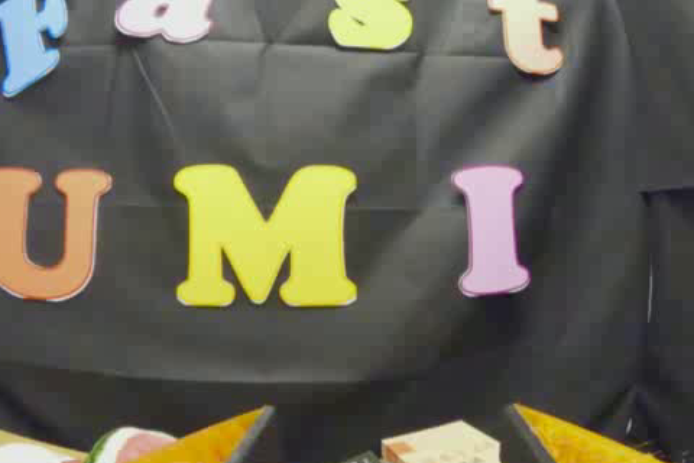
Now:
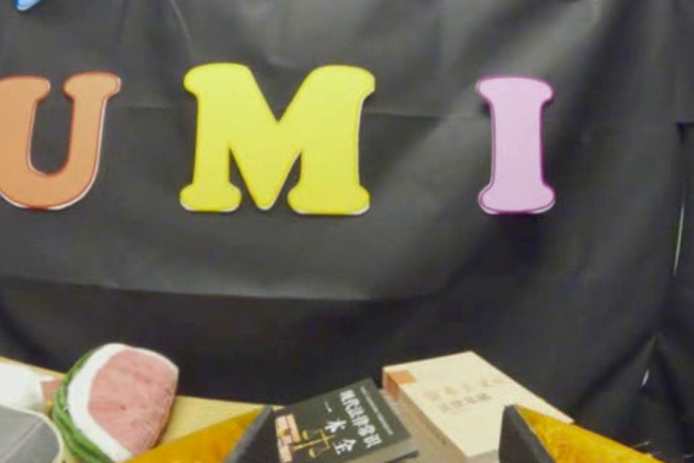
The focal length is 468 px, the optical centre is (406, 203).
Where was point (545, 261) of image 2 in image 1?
[524, 333]
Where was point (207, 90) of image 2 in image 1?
[197, 191]
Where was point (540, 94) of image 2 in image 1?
[511, 181]
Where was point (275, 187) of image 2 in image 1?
[267, 282]
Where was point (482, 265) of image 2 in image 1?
[465, 343]
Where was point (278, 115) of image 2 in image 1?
[266, 214]
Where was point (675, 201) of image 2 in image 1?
[645, 266]
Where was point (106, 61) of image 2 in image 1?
[95, 157]
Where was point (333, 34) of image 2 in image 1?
[314, 131]
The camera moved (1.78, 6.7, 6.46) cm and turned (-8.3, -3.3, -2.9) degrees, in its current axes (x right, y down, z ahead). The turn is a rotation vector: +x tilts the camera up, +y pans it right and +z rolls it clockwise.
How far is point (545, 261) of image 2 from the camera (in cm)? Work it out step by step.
Match in image 1: (524, 333)
Lens distortion: too large to triangulate
Depth: about 94.8 cm
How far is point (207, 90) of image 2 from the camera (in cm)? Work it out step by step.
Match in image 1: (197, 191)
Lens distortion: too large to triangulate
Depth: about 81.6 cm
